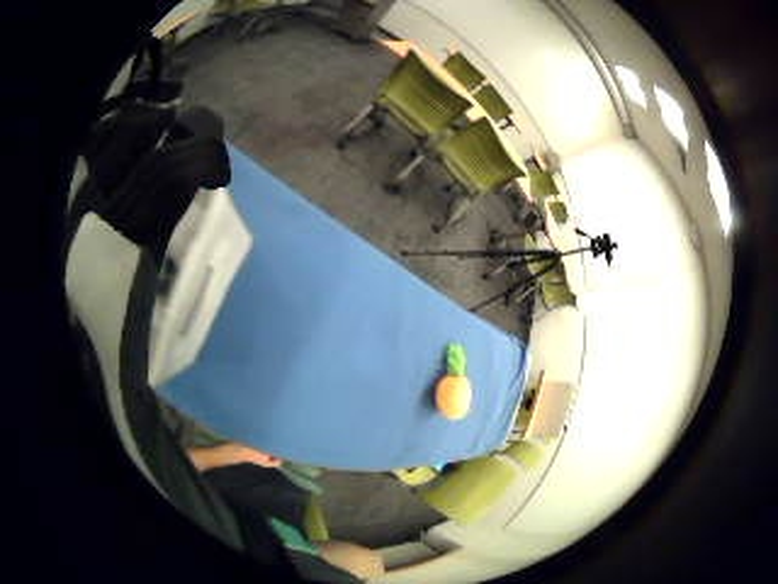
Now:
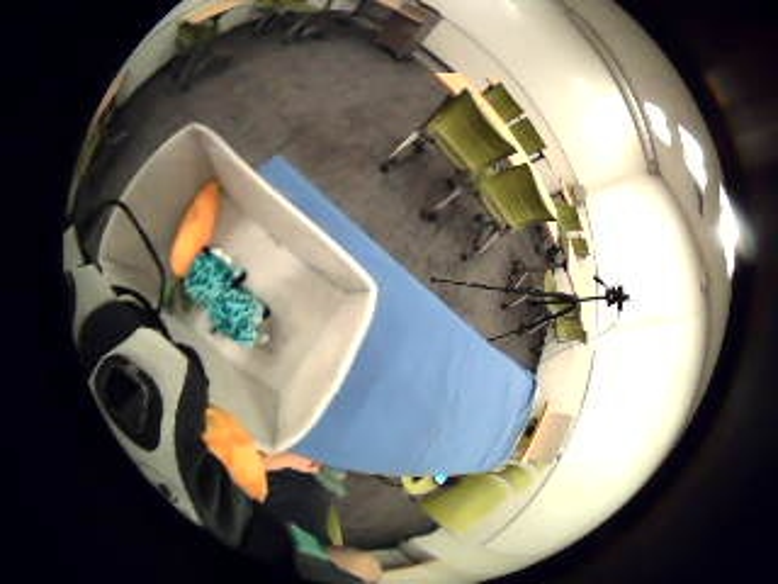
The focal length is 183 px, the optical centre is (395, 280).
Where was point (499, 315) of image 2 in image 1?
[480, 285]
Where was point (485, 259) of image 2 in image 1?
[458, 229]
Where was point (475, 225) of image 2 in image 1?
[444, 195]
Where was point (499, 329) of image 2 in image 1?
[480, 298]
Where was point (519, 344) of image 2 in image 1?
[507, 315]
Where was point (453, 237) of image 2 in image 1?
[422, 209]
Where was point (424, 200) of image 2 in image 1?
[386, 174]
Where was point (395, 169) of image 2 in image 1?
[352, 145]
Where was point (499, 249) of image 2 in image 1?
[473, 218]
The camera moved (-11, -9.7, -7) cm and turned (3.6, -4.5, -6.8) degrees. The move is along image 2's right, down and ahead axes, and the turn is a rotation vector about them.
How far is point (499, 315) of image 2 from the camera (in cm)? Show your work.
In image 1: (480, 285)
Lens distortion: too large to triangulate
Estimated depth ≈ 189.2 cm
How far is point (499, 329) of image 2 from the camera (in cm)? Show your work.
In image 1: (480, 298)
Lens distortion: too large to triangulate
Estimated depth ≈ 187.0 cm
